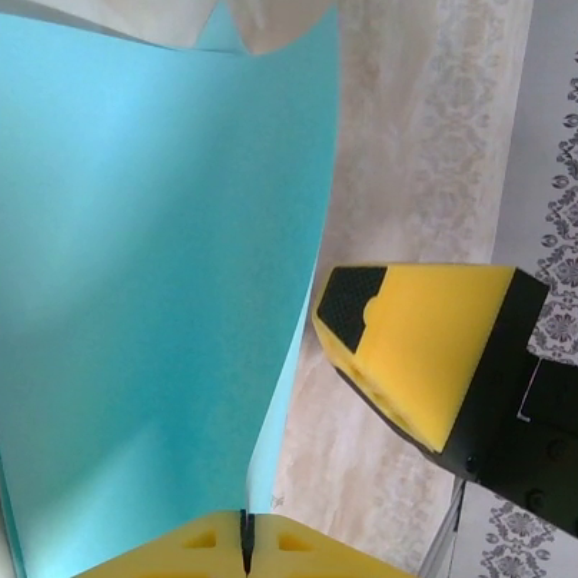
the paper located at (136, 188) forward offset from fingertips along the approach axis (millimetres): 38
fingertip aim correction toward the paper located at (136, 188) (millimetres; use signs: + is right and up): [-21, +51]
